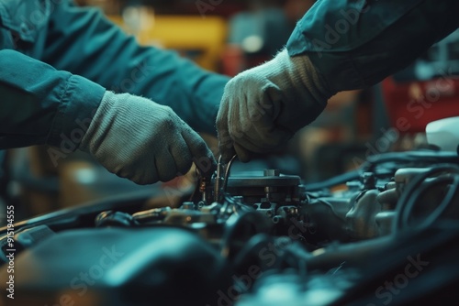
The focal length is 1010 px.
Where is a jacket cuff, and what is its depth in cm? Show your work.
Location: (74, 113)
Edge pixels: (60, 147), (88, 80)
Span in pixels = sqrt((88 - 60)**2 + (147 - 80)**2) = 73 px
Physical span ~ 10.0 cm
Depth = focal length * physical span / span in pixels = 1010 * 10.0 / 73 = 138.4 cm
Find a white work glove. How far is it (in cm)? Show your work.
Location: (143, 140)
Edge pixels: (91, 124), (214, 163)
Span in pixels = sqrt((214 - 91)**2 + (163 - 124)**2) = 129 px
Physical span ~ 17.1 cm
Depth = focal length * physical span / span in pixels = 1010 * 17.1 / 129 = 133.9 cm
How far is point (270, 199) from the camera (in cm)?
127.4
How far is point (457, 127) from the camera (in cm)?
137.8
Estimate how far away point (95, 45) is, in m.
1.81
